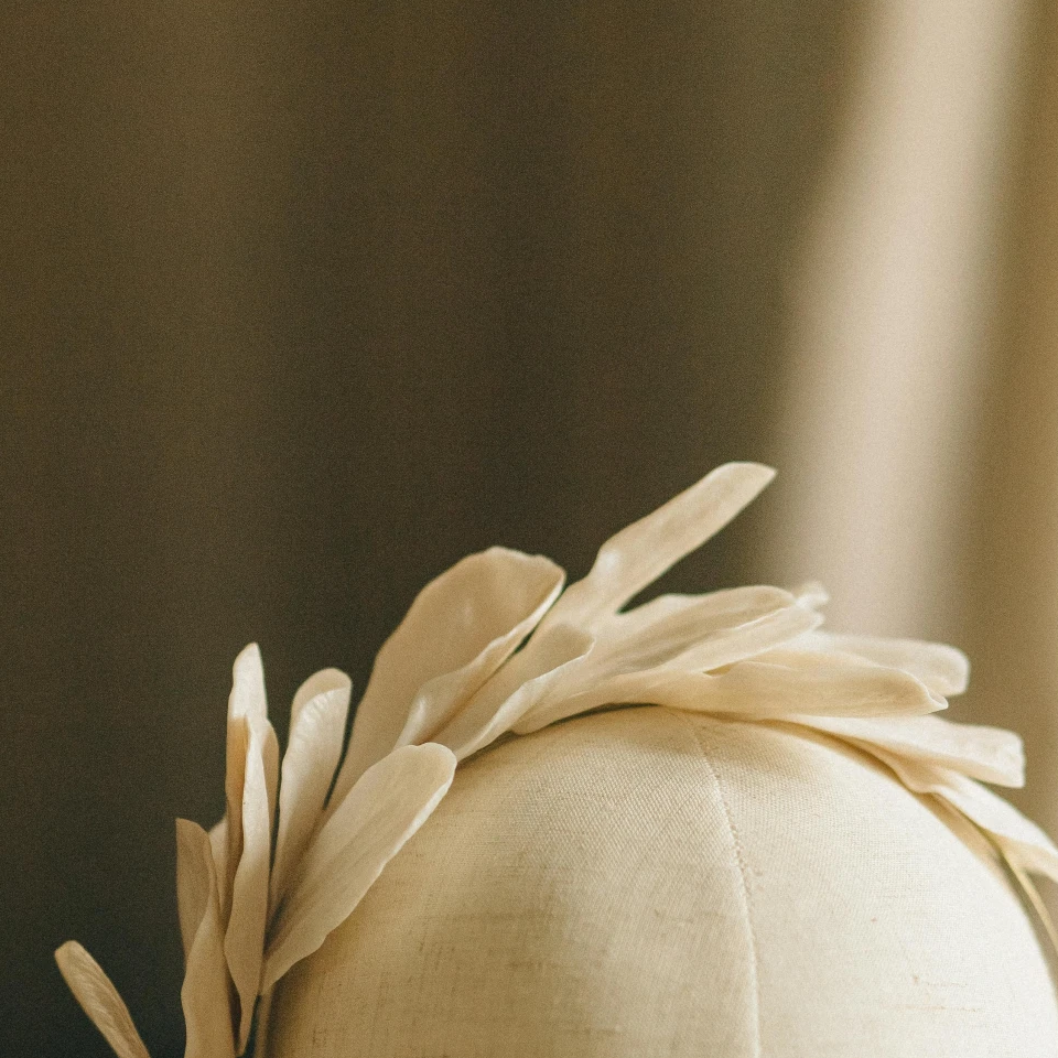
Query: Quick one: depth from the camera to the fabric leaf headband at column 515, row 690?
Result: Roughly 27.7 inches.
